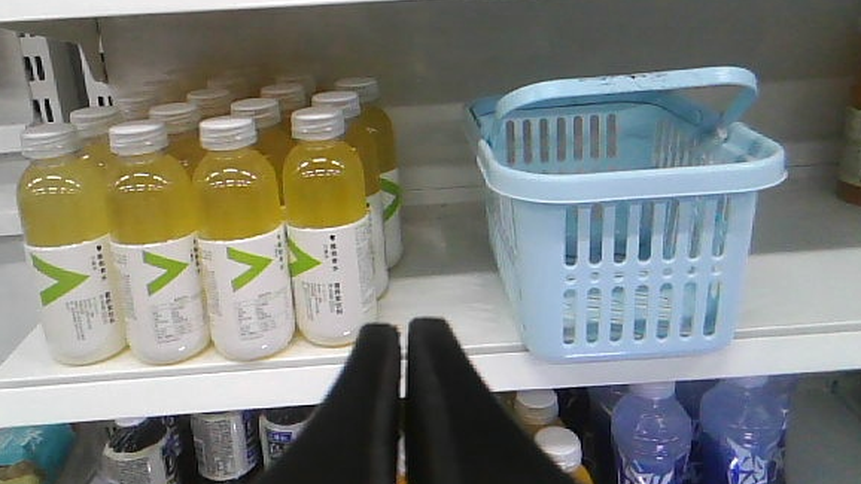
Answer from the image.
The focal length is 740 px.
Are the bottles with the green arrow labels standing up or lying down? Standing upright
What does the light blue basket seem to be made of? It seems to be made of molded plastic.
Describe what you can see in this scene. White shelves hold a group of bottles with yellow liquid on the left and a light blue basket on the right. A lower shelf holds more drinks, including blue bottles and some dark containers with white labels. Dark gripper fingers reach in from the bottom of the view.
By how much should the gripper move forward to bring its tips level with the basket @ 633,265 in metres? The approach depth from the fingertips to the basket @ 633,265 is about 0.343 metres.
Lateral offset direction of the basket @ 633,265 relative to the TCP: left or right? To line up with the basket @ 633,265, the gripper must shift right.
